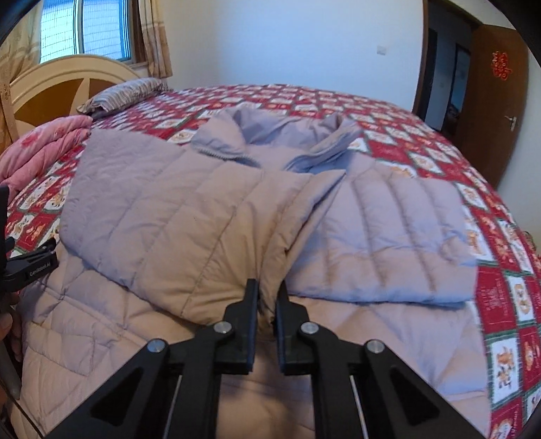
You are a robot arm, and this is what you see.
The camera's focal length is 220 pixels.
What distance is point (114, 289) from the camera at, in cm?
Looks like 12.1 centimetres.
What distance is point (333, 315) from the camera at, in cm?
Looks like 13.1 centimetres.
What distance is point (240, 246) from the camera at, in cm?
Looks like 13.4 centimetres.
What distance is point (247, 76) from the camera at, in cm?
Looks like 174.8 centimetres.
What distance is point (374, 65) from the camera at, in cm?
Looks like 148.9 centimetres.
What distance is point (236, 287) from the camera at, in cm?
Looks like 12.3 centimetres.
